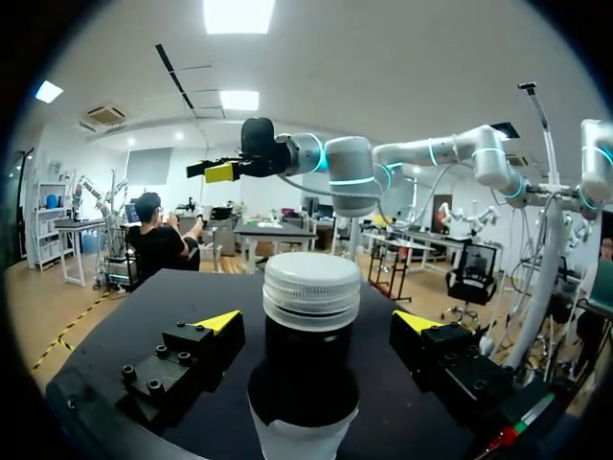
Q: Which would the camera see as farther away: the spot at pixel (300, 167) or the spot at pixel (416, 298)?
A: spot at pixel (416, 298)
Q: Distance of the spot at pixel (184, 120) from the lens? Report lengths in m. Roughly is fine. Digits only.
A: 2.2
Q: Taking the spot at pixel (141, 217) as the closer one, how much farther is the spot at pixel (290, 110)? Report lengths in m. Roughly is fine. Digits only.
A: 1.3
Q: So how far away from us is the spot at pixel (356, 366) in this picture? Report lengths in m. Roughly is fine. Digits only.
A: 0.3
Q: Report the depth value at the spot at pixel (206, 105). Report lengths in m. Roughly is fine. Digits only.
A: 2.0
